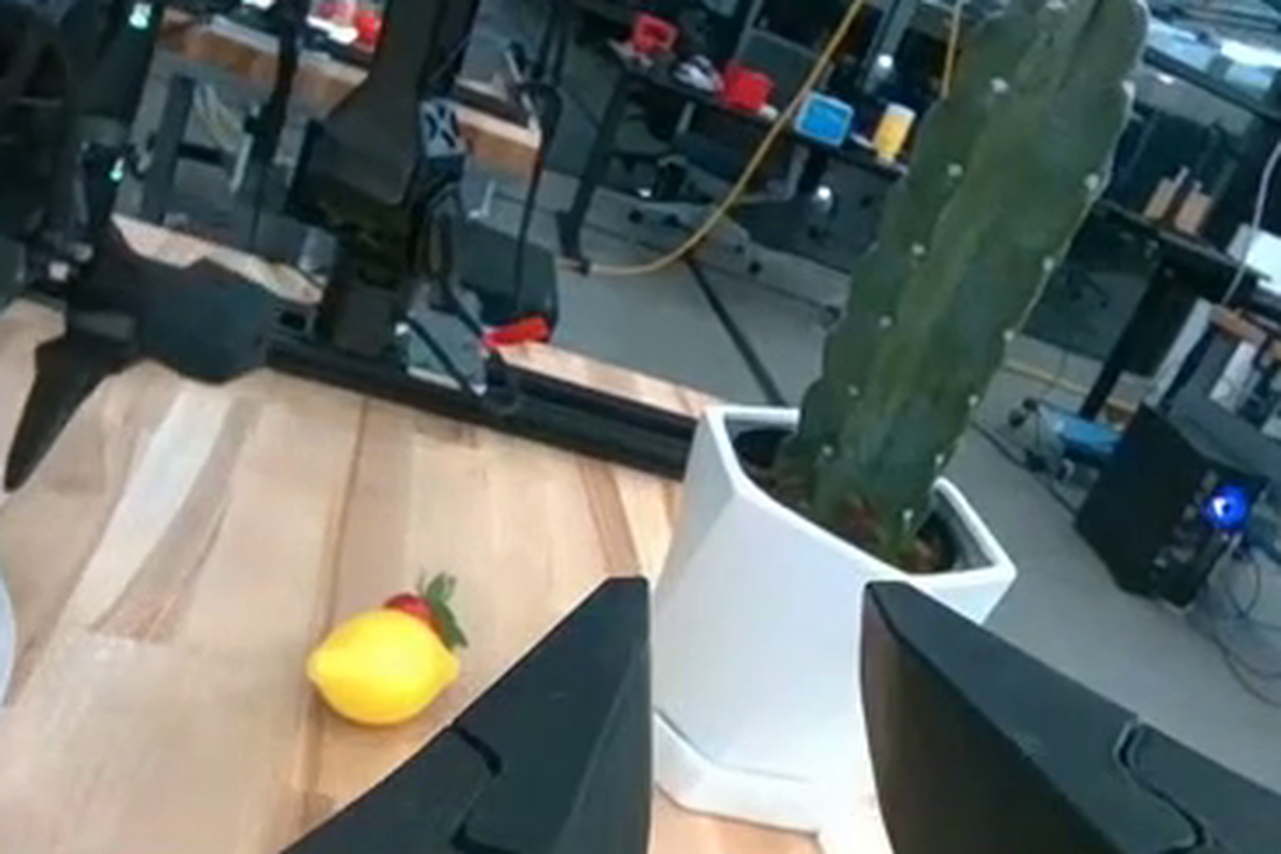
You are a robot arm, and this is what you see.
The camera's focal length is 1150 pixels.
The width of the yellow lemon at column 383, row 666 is 45mm.
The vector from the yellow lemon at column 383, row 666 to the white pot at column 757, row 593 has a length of 145mm.
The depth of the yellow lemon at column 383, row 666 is 430mm.
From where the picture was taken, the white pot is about 442mm away.
